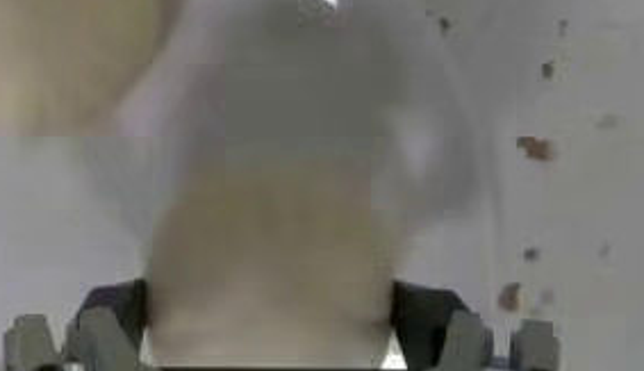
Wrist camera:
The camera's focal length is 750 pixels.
The distance from the camera to point 483,94 exceeds that to point 96,10 by 0.050 m.
Given point 497,103 and point 340,14, the farther one from the lens is point 497,103.
Point 46,226 has a depth from the camera of 0.242 m.
Seen from the camera, point 344,80 lies at a depth of 0.253 m.
